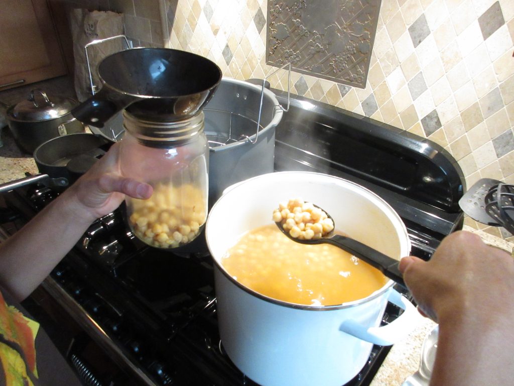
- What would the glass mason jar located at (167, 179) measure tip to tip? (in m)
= 0.155
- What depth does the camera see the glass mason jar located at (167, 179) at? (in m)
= 0.557
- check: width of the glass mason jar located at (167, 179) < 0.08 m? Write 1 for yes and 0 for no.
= 0
